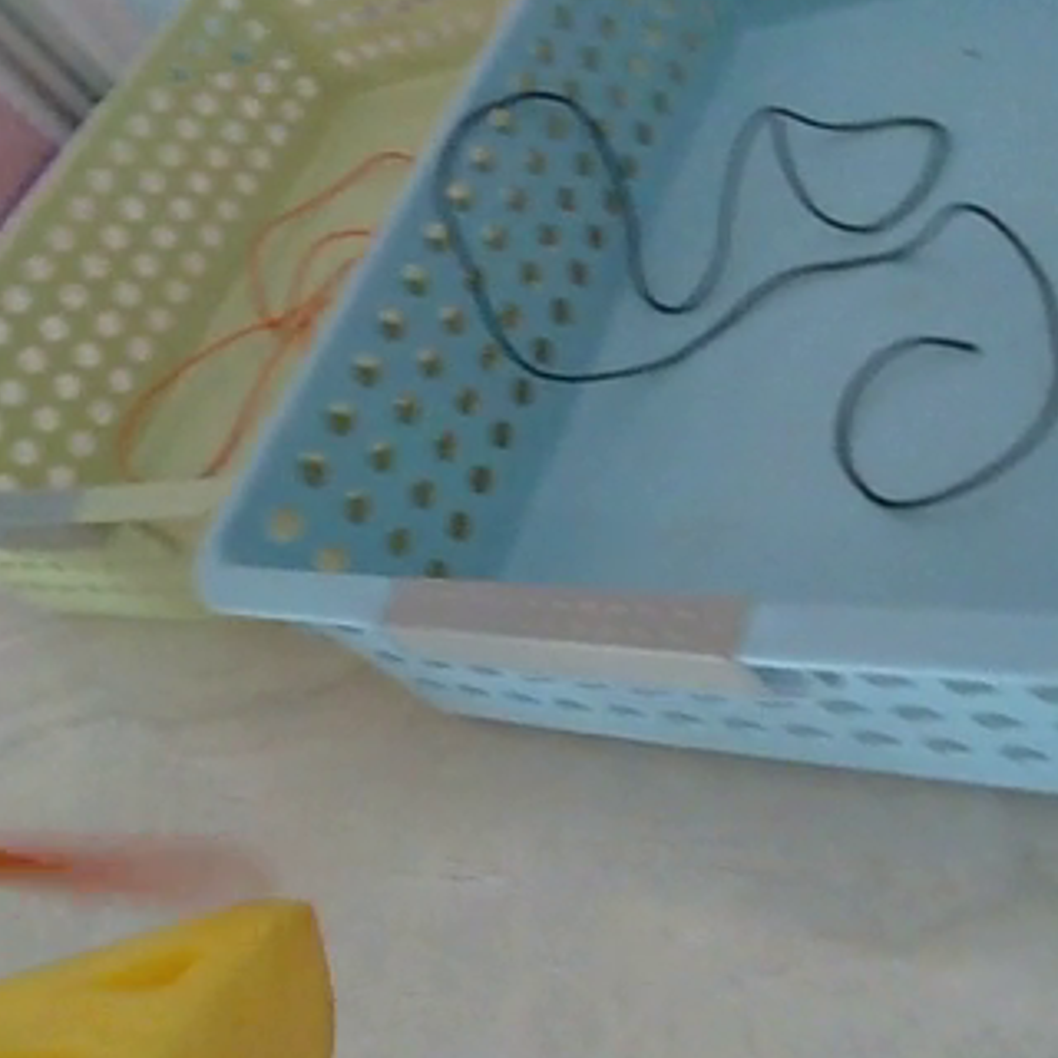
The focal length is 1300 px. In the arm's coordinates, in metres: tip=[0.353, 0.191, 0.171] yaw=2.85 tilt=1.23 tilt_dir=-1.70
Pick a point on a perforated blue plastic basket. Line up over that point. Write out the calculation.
Perforated blue plastic basket: at (643, 643)
Spot straight below the gripper: below the picture
Offset right in the picture: about -0.043 m
Offset up in the picture: about 0.084 m
Picture right, in the arm's axes = (cos(yaw), sin(yaw)) = (cos(2.85), sin(2.85)) = (-0.958, 0.287)
Picture up, in the arm's axes = (-sin(yaw), cos(yaw)) = (-0.287, -0.958)
Move = offset right * picture right + offset up * picture up = -0.043 * (-0.958, 0.287) + 0.084 * (-0.287, -0.958) = (0.017, -0.093) m
New position = tip + move = (0.353, 0.191) + (0.017, -0.093) = (0.370, 0.098) m
Length of the move = sqrt(0.017^2 + (-0.093)^2) = 0.095 m
Lined up already (within 0.02 m)? 0.095 >= 0.02, so no
